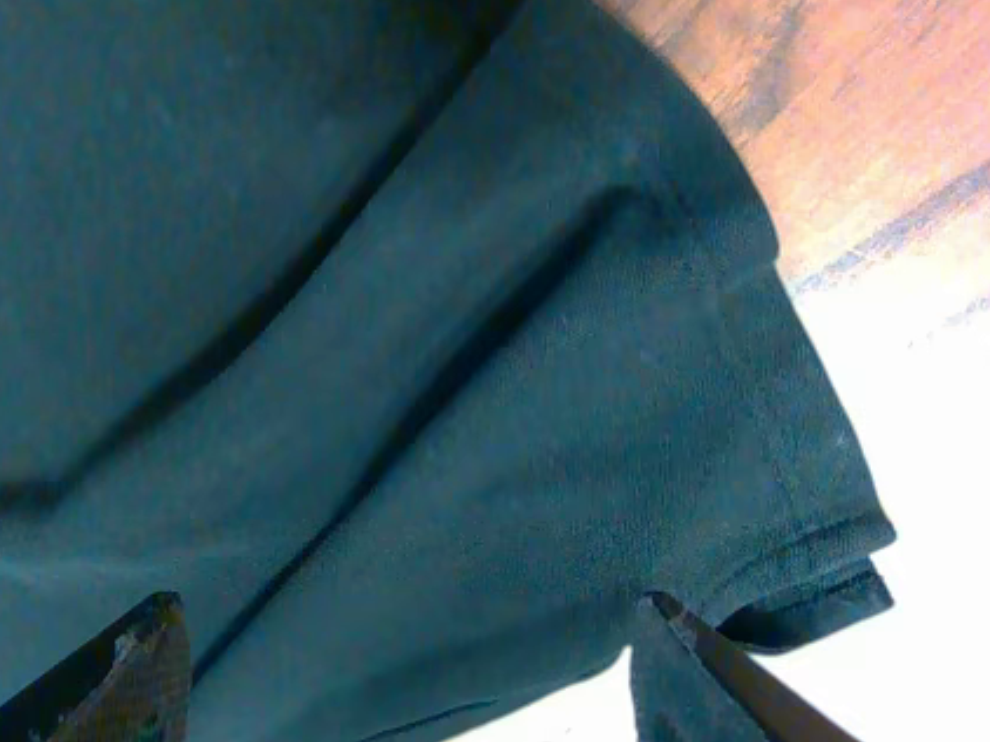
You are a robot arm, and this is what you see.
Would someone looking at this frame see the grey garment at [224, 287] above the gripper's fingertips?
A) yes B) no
A)
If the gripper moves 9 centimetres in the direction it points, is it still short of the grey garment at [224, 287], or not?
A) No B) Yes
B)
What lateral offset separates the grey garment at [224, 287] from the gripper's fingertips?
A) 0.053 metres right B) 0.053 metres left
B)
